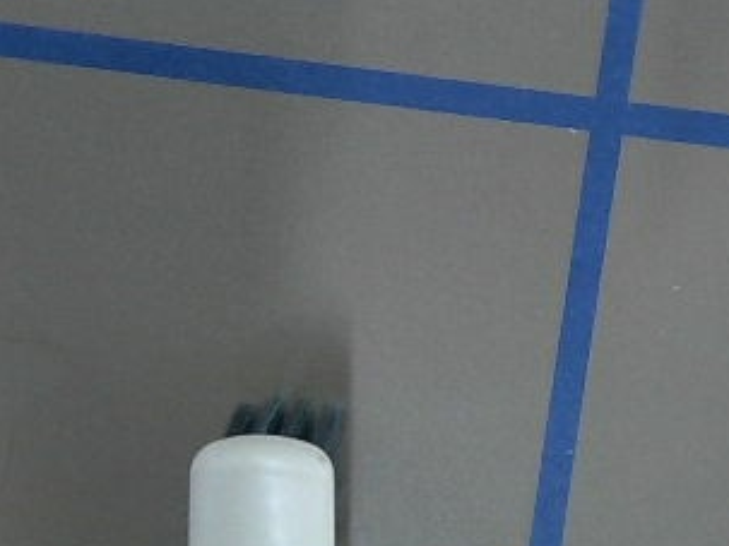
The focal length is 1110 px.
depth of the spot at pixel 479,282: 33.7 cm
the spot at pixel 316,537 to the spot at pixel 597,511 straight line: 9.9 cm
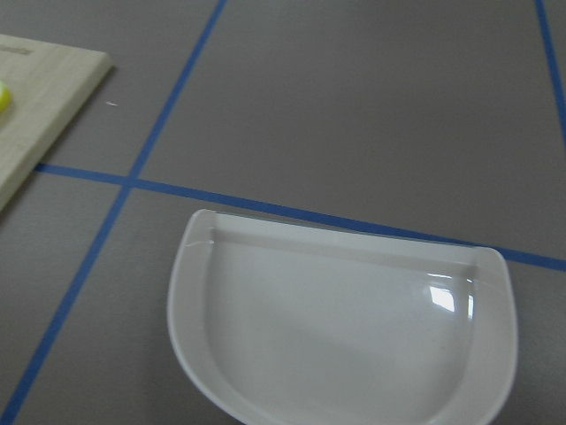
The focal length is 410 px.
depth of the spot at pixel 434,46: 47.1 cm
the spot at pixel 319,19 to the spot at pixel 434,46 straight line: 14.1 cm
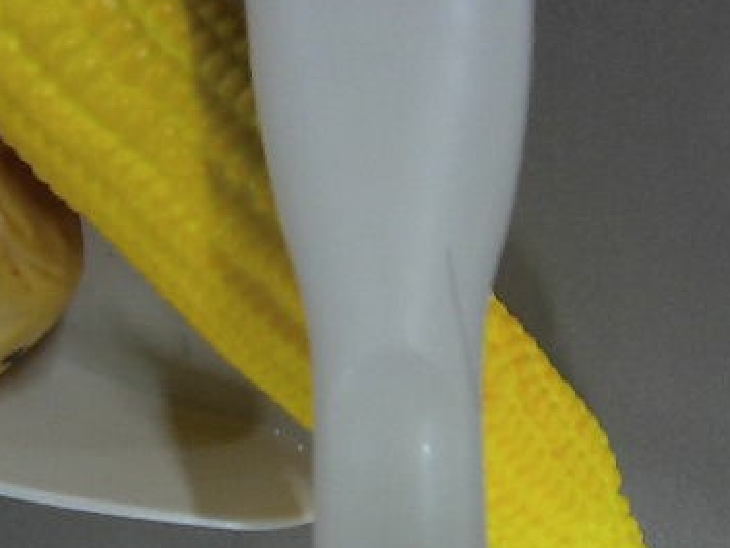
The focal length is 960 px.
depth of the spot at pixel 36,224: 18.4 cm
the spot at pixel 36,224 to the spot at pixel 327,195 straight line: 8.6 cm
